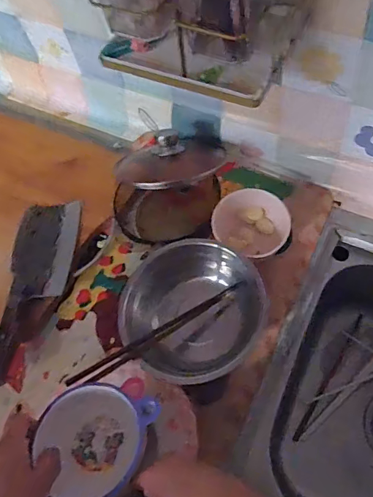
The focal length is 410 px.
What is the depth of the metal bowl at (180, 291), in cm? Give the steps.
Opposite edges: (117, 312), (266, 312)
Physical size ≈ 20.0 cm
Apparent size = 266 − 117 = 149 px
Distance from the camera = focal length × physical size / apparent size = 410 × 20.0 / 149 = 55.0 cm
